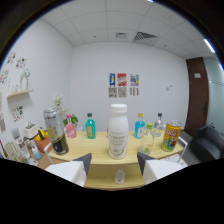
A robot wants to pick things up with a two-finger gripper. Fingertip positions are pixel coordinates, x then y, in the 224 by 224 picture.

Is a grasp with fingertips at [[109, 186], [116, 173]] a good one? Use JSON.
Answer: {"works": false, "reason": "finger_hits_object"}

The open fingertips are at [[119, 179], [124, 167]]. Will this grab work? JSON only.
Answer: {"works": true}

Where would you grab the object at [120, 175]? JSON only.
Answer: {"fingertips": [[114, 174], [125, 175]]}

